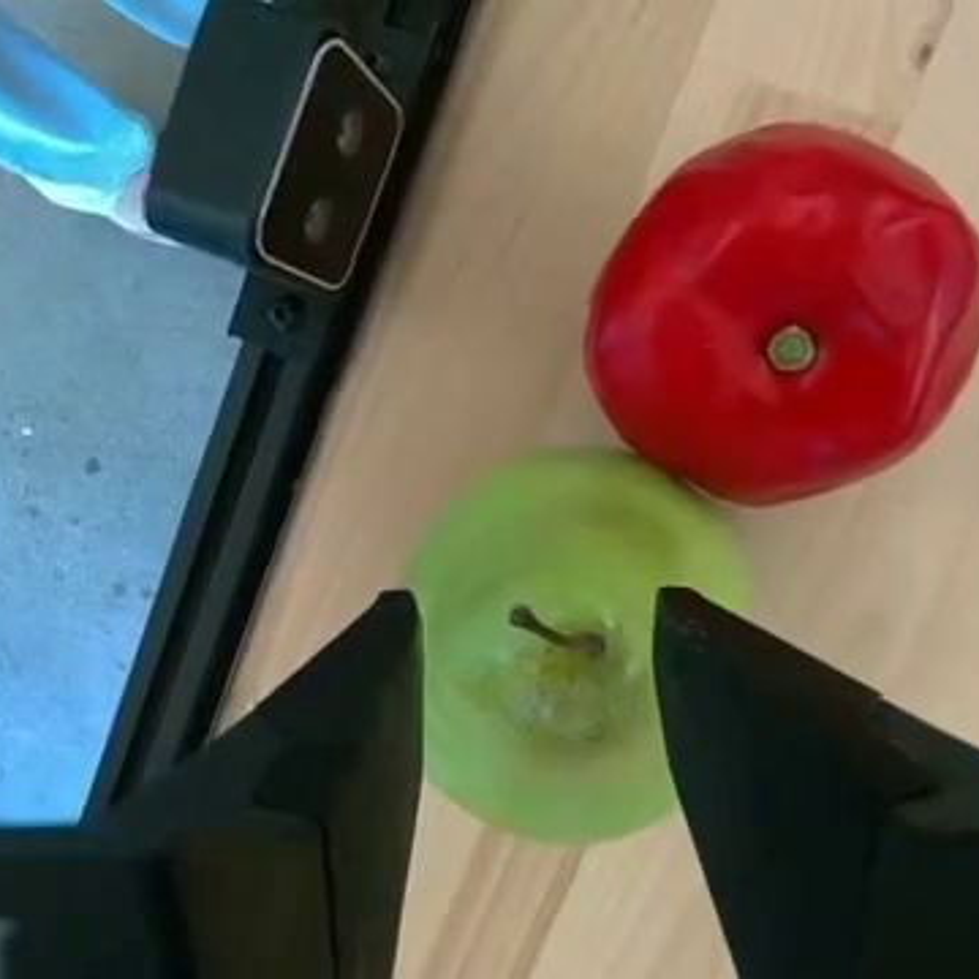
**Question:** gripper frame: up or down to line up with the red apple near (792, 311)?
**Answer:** up

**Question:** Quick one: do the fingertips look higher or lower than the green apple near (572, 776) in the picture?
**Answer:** higher

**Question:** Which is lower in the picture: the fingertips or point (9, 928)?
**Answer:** point (9, 928)

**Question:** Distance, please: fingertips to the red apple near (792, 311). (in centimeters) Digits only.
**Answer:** 6.9

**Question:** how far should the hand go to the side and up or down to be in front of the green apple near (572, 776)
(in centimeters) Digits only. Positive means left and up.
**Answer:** (-0.9, -3.5)

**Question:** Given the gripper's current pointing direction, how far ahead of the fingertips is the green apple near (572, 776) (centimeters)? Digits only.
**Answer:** 1.8

